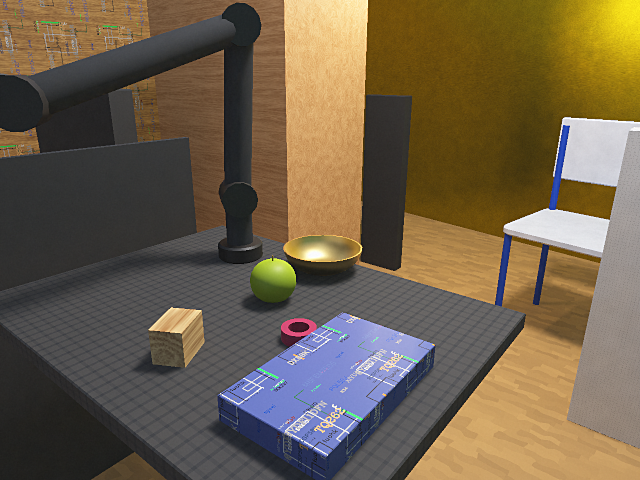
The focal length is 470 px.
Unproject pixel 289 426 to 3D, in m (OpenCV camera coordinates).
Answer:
(-0.031, 0.191, 0.483)

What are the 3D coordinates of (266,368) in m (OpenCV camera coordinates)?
(-0.065, 0.157, 0.578)

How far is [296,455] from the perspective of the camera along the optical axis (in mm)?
471

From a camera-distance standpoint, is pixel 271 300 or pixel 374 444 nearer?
pixel 374 444

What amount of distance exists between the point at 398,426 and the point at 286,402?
13.1cm

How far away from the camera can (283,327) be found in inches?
27.76

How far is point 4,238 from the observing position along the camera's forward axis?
965 millimetres

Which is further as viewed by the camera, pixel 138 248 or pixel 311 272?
pixel 138 248

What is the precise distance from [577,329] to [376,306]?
1569 millimetres

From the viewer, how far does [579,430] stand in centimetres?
142.7

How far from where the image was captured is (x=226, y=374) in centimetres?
62.6

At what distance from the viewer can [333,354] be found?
0.608 meters

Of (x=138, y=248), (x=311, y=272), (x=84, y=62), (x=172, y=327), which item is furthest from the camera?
(x=138, y=248)

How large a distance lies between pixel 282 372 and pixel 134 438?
17.8cm

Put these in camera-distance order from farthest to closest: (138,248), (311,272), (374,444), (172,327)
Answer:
1. (138,248)
2. (311,272)
3. (172,327)
4. (374,444)

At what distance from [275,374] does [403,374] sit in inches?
6.05

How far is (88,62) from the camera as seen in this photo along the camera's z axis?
68.9cm

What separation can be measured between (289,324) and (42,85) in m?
0.480

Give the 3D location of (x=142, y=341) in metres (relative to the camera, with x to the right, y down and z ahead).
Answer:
(-0.264, 0.151, 0.702)

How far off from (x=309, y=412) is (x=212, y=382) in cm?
16.6

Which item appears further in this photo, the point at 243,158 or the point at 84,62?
the point at 243,158

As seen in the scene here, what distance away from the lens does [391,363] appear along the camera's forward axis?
589 mm

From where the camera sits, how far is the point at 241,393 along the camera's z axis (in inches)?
20.96
